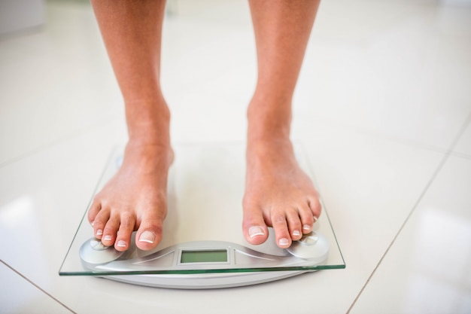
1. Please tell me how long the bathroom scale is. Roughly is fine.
A ruler laid along the bathroom scale would read about 29 cm.
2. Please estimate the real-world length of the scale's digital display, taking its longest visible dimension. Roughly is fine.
Based on the photo, the length of the scale's digital display is estimated at 5 cm.
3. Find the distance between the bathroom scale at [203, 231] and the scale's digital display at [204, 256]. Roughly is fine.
Going straight from the bathroom scale at [203, 231] to the scale's digital display at [204, 256] covers 5 cm.
